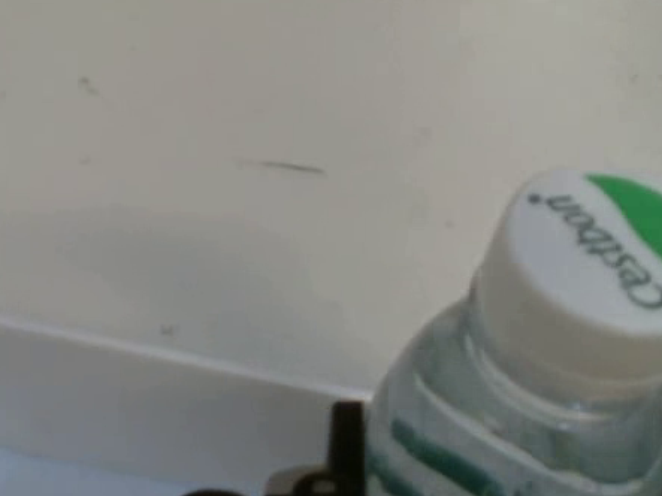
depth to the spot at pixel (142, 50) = 433 millimeters.
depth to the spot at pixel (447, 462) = 146 millimeters.
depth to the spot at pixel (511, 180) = 395 millimeters.
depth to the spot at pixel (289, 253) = 354 millimeters.
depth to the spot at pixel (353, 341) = 327 millimeters.
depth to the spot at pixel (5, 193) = 361 millimeters.
